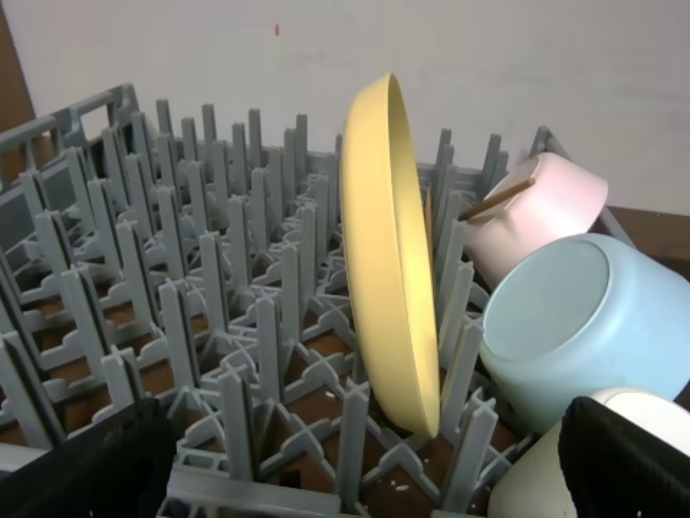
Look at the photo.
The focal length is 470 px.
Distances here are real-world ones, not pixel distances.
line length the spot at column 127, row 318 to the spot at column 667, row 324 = 34.0 cm
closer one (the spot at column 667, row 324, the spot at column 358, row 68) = The spot at column 667, row 324
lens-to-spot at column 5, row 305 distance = 27.3 cm
